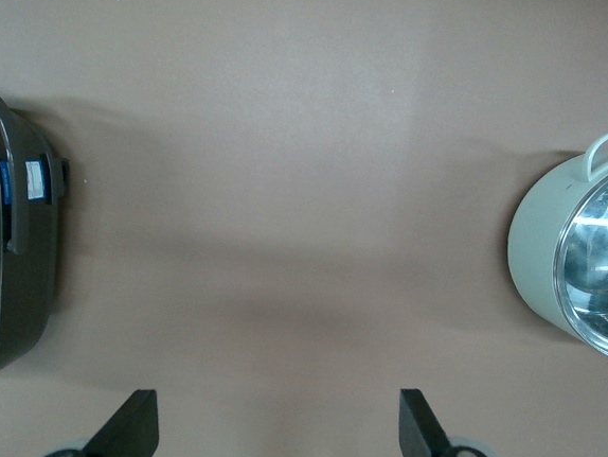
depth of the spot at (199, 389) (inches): 24.3
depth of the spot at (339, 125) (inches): 21.9
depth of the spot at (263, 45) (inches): 21.4
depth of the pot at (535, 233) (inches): 19.4
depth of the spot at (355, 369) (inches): 24.0
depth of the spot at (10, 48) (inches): 21.6
